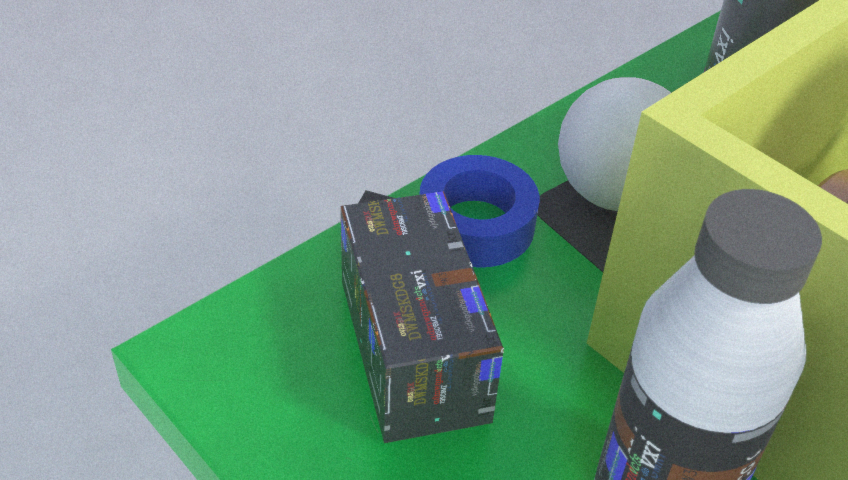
In this image, the depth of the surface at (777,55) is roughly 37 cm.
The camera sees the box near (419,317) at a depth of 38 cm.
The nearer to the camera, of the surface at (485,315) and the bottle near (717,347), is the bottle near (717,347).
Of the surface at (98,169) and the surface at (618,184), the camera is farther from the surface at (98,169).
The straight-line distance between the box near (419,317) and the bottle near (717,347) is 12 cm.
